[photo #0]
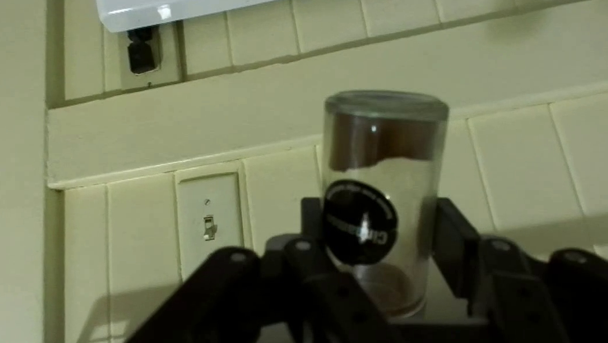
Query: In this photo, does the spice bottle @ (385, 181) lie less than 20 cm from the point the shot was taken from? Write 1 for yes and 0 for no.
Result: 1
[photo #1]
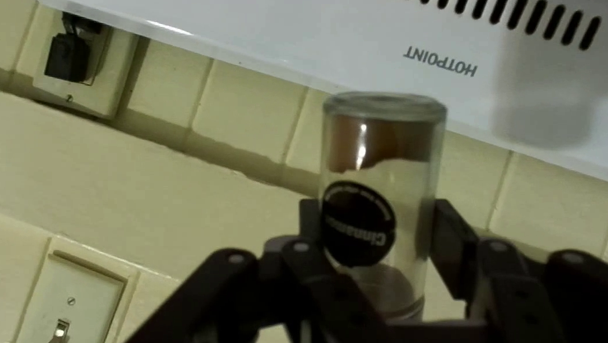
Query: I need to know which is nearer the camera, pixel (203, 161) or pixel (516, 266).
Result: Pixel (516, 266)
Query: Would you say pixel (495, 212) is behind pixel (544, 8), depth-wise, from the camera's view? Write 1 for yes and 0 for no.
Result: 1
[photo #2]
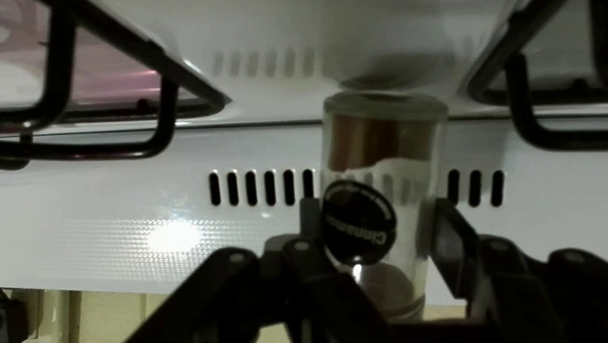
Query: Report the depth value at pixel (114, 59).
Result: 17.1 cm
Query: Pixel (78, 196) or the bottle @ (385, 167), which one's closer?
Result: The bottle @ (385, 167)
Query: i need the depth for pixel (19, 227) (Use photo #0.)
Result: 47.7 cm
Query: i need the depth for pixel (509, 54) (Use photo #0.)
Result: 45.0 cm
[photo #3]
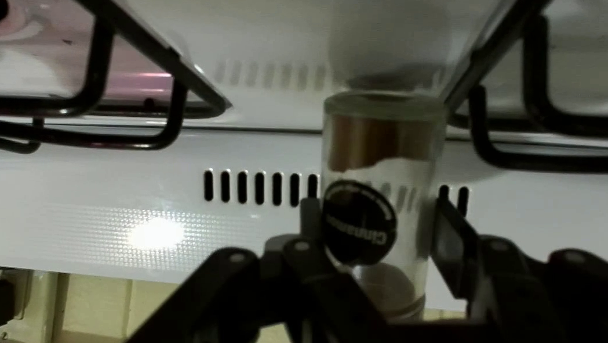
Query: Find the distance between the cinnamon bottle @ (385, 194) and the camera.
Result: 14.0 cm
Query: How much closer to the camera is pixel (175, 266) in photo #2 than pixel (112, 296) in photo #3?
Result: 8.8 cm
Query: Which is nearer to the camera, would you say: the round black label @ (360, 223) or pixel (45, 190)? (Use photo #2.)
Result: The round black label @ (360, 223)
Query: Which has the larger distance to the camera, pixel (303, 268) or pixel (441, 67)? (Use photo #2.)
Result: Pixel (441, 67)
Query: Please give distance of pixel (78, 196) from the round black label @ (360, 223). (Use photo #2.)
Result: 19.7 cm
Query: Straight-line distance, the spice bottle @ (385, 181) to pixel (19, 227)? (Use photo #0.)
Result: 49.1 cm
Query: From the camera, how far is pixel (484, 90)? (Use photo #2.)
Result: 16.9 cm
